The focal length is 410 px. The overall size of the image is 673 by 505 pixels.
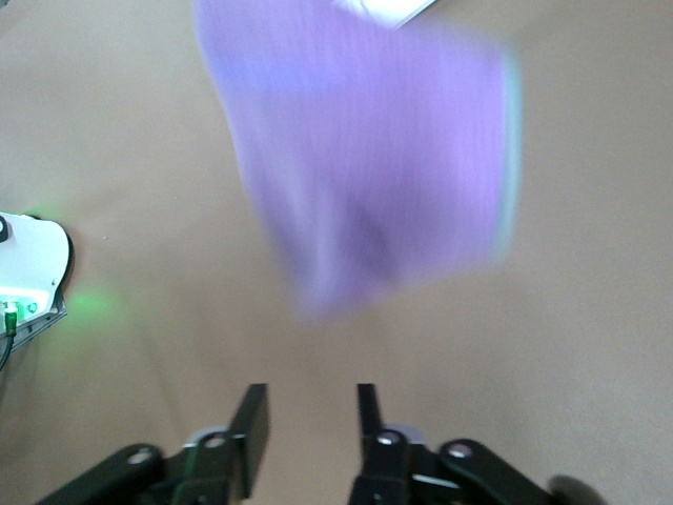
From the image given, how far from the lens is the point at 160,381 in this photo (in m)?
0.540

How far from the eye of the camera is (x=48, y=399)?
59.6 cm

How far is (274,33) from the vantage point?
0.254 m

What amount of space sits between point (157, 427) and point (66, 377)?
0.607 feet

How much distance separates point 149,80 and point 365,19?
1.837 feet

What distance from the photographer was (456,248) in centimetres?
33.7

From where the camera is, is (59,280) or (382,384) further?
(59,280)

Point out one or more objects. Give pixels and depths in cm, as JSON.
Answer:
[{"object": "towel", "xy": [369, 169], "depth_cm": 28.0}]

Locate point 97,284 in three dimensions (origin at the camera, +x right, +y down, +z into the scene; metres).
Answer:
(-0.370, 0.047, 0.618)

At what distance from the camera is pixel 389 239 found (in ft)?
1.013

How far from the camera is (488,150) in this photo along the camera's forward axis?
28.7 centimetres

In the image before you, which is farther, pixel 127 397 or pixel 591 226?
pixel 127 397

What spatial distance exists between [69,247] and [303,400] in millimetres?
471

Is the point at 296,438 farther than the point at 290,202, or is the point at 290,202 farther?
the point at 296,438

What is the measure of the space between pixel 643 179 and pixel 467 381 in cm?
27.5

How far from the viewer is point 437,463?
0.109 m

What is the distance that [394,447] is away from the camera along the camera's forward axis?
11.2 centimetres

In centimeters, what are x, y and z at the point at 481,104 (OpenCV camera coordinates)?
(9.7, -10.2, 27.7)
